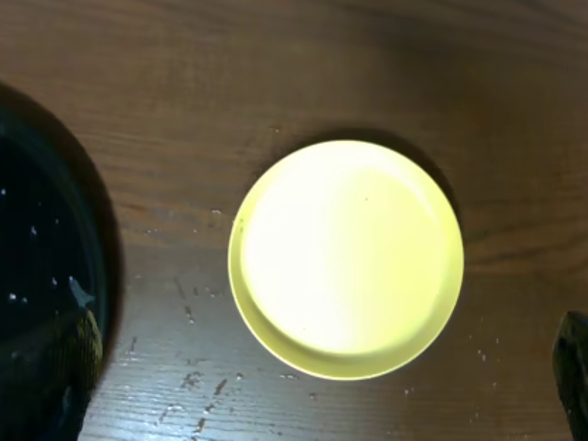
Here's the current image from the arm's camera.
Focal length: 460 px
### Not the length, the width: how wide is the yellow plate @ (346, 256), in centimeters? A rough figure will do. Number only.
19

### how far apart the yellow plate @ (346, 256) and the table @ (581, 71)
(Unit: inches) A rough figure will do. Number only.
11

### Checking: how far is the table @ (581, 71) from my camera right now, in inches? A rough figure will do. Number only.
17

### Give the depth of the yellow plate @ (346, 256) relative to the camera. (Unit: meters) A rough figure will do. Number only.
0.38

